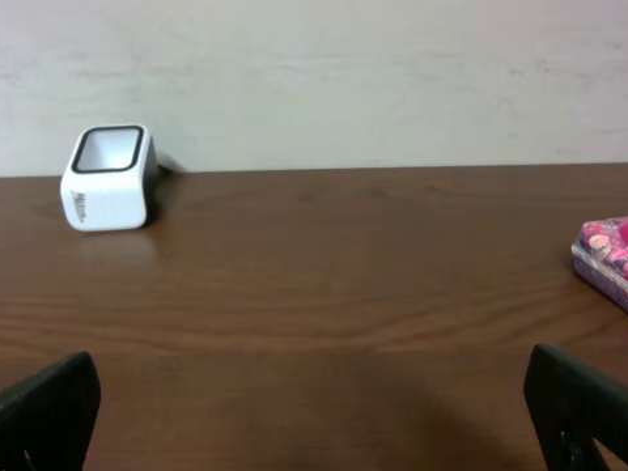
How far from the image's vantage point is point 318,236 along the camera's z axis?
456mm

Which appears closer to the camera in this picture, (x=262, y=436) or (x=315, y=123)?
(x=262, y=436)

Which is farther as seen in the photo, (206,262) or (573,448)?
(206,262)

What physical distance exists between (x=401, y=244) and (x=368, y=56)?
0.778ft

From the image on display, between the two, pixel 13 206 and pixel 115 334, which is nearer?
pixel 115 334

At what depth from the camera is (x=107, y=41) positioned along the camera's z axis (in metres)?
0.500

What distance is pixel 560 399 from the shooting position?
84 mm

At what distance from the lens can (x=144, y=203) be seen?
0.449 meters

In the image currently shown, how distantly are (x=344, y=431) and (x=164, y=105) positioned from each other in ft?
1.489

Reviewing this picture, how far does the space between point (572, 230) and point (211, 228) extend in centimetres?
39.5

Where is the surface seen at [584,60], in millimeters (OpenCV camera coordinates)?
(341, -221, 538)

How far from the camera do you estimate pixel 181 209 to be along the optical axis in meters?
0.507

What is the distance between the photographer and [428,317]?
1.143 ft

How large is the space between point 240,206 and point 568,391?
0.461 metres

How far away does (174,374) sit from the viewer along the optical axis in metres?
0.298

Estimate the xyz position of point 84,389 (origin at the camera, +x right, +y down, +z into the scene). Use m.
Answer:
(-0.049, 0.033, 0.089)

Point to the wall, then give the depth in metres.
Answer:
(415,66), 0.521 metres

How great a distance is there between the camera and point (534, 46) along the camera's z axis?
0.524 m
